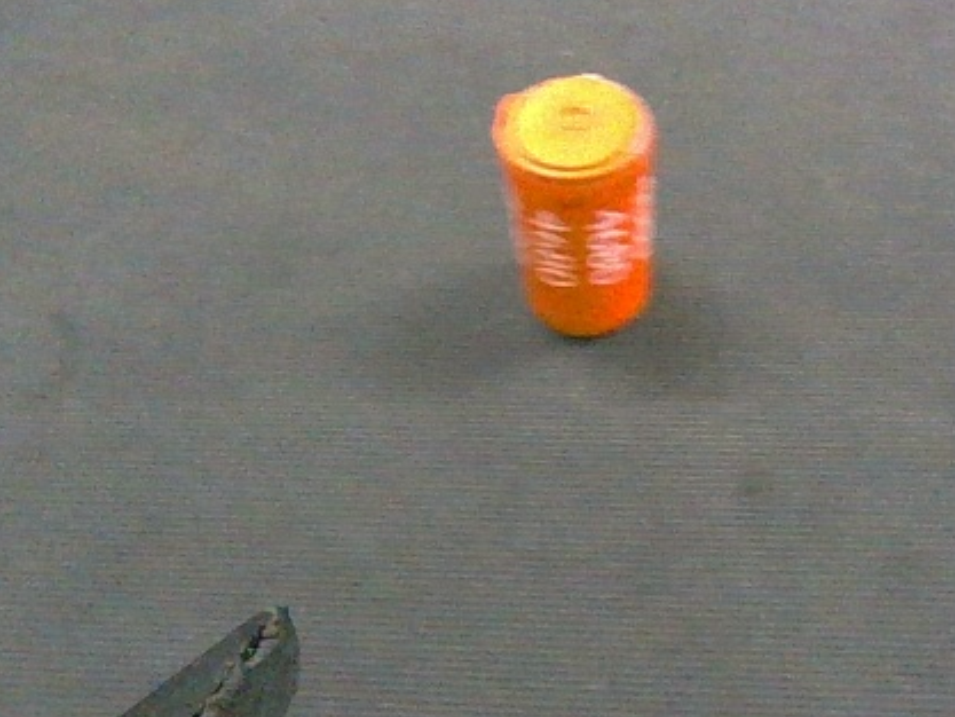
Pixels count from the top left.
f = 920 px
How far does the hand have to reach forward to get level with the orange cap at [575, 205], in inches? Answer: Looks like 6.8 inches.
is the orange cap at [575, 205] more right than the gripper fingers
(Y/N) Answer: N
